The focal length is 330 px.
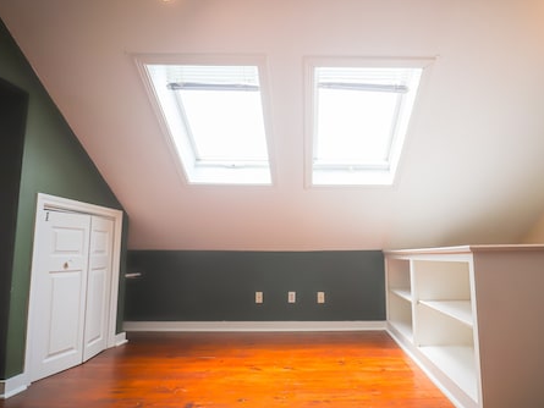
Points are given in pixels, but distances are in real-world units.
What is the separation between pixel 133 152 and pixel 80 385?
1.64m

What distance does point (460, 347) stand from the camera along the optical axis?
2.32 meters

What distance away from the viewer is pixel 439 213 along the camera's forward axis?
2969 millimetres

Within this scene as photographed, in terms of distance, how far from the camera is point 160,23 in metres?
2.01

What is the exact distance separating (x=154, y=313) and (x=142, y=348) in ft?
2.05

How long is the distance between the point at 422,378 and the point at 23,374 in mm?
2532

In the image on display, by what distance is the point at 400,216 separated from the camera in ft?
9.98

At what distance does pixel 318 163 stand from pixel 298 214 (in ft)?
1.78

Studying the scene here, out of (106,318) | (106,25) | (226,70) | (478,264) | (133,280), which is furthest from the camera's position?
(133,280)

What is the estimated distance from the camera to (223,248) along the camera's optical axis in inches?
142

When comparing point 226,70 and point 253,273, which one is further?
point 253,273

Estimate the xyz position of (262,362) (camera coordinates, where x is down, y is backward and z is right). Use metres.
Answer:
(1.23, -2.52, -0.06)

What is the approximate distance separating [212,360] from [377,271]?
1.91 metres

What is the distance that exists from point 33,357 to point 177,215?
1.45 metres

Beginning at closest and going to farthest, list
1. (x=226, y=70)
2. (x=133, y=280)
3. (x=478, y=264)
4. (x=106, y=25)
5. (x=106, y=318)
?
(x=478, y=264) < (x=106, y=25) < (x=226, y=70) < (x=106, y=318) < (x=133, y=280)

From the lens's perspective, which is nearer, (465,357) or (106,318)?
(465,357)

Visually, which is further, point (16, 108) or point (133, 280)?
point (133, 280)

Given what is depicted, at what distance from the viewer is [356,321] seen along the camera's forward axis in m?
3.43

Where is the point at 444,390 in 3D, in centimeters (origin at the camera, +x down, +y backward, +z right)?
(112, -182, 104)

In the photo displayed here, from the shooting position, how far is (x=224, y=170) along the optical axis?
294 centimetres

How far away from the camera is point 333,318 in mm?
3468

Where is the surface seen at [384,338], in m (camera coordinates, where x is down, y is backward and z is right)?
(1.32, -3.04, 1.10)

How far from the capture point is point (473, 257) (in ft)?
4.89
